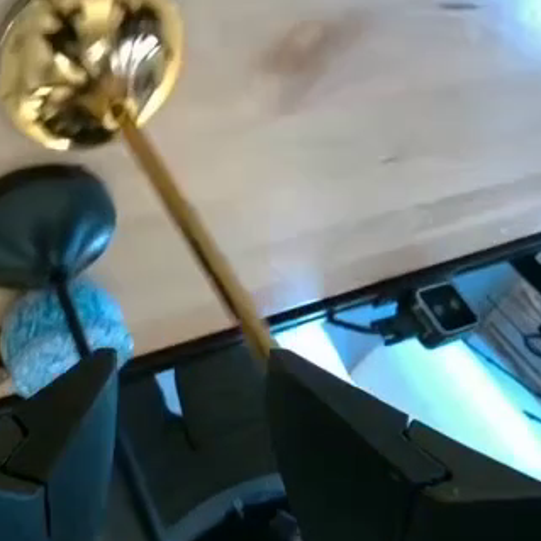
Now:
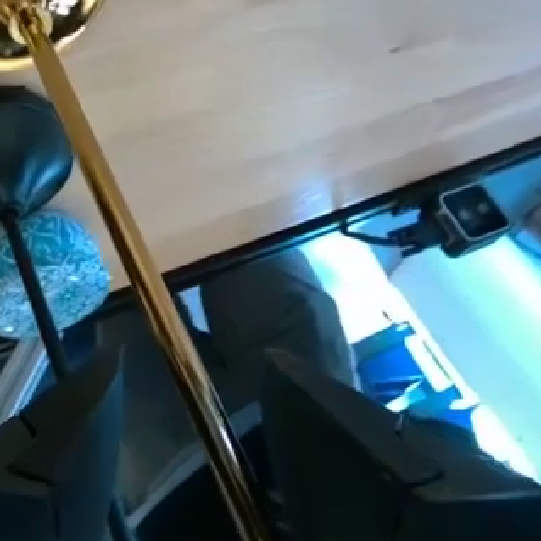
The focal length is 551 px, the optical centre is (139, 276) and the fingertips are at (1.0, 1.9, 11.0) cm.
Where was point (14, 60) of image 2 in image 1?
[88, 143]
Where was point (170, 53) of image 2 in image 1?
[205, 148]
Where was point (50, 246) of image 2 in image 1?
[83, 311]
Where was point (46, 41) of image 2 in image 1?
[131, 131]
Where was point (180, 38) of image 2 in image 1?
[215, 136]
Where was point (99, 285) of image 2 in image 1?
[123, 350]
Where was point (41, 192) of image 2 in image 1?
[83, 260]
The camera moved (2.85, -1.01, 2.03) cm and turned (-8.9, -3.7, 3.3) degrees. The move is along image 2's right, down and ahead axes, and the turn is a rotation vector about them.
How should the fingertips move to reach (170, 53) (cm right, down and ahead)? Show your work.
Match in image 1: (205, 148)
Lens distortion: small
Without the rotation = (205, 148) rotated by (8.9, 3.7, -3.3) degrees = (235, 47)
Parallax in x = 235 − 170 = 65 px
Pixels from centre = 235 − 139 = 96 px
Depth = (focal length × move right − pixels from centre × move ahead) / parallax = (551 × 2.85 − 96 × 2.03) / 65 = (1570.35 − 194.88) / 65 = 1375.47 / 65 = 21.2 cm
Right of the camera = (x − centre x) × depth / focal length = (170 − 139) × 21.2 / 551 = 1.2 cm
Down from the camera = (y − centre y) × depth / focal length = (53 − 276) × 21.2 / 551 = -8.6 cm
From the fingertips = (right, down, depth) − fingertips = (1.2, -8.6, 21.2) − (1.0, 1.9, 11.0) = (0.2, -10.5, 10.2) cm
Would closing now pinch that exact spot? no
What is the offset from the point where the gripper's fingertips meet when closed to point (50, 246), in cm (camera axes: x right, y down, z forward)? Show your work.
Match in image 1: (83, 311)
Lens distortion: small
Without the rotation = (83, 311) rotated by (8.9, 3.7, -3.3) degrees = (118, 227)
Parallax in x = 118 − 50 = 68 px
Pixels from centre = 118 − 139 = -21 px
Depth = (focal length × move right − pixels from centre × move ahead) / parallax = (551 × 2.85 − (-21) × 2.03) / 68 = (1570.35 − (-42.63)) / 68 = 1612.98 / 68 = 23.7 cm
Right of the camera = (x − centre x) × depth / focal length = (50 − 139) × 23.7 / 551 = -3.8 cm
Down from the camera = (y − centre y) × depth / focal length = (246 − 276) × 23.7 / 551 = -1.3 cm
From the fingertips = (right, down, depth) − fingertips = (-3.8, -1.3, 23.7) − (1.0, 1.9, 11.0) = (-4.8, -3.2, 12.7) cm
Would closing now pinch that exact spot? no
